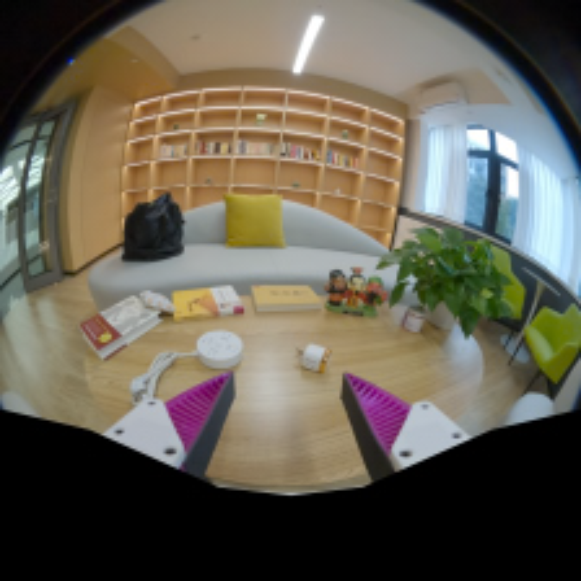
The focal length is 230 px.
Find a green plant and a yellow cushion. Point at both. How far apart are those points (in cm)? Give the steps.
Green plant: pixel (455, 271), depth ~ 51.2 cm
Yellow cushion: pixel (250, 221), depth ~ 139.1 cm
Gap in the image plane ~ 81.5 cm
Depth gap = 139.1 - 51.2 = 87.9 cm
Straight-line distance = sqrt(gap in the image plane**2 + depth gap**2) = sqrt(81.5**2 + 87.9**2) = 119.9 cm
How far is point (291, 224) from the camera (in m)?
1.552
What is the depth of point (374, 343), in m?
0.560
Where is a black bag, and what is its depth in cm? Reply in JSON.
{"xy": [154, 232], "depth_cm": 96.9}
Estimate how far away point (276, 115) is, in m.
2.252
